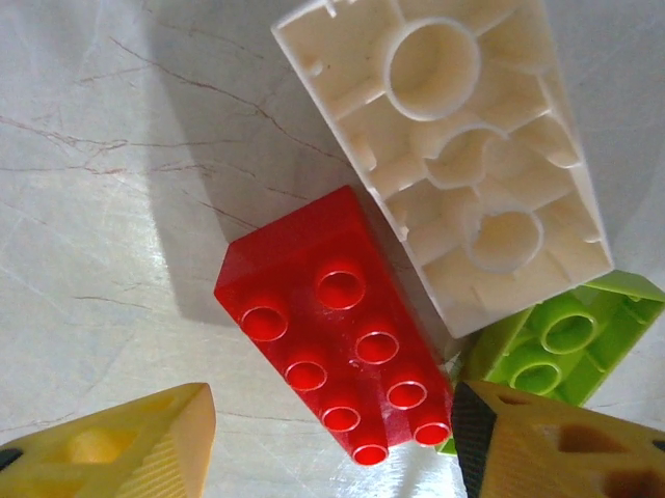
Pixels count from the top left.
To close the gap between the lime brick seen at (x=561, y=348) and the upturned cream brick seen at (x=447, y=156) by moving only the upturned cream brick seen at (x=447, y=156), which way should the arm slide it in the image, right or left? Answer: right
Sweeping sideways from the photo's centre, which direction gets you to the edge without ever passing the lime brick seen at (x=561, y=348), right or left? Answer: left
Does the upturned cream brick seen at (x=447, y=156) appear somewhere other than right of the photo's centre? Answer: no
